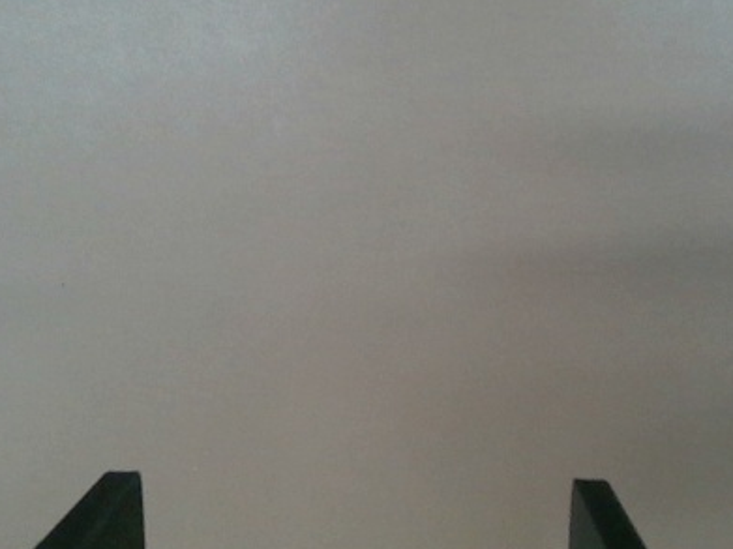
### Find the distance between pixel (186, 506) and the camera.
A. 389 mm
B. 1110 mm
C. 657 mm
C

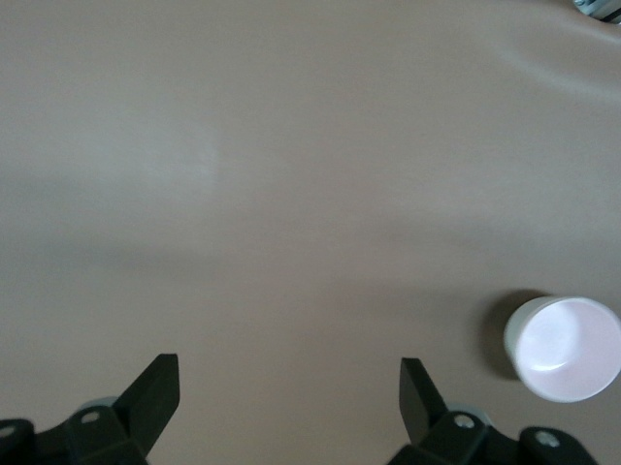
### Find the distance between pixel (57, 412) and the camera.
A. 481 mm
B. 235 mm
A

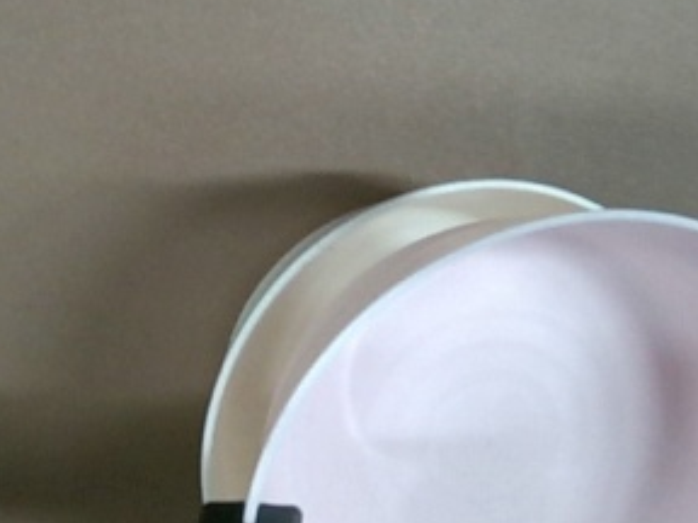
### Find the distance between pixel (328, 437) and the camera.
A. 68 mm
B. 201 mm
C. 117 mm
B

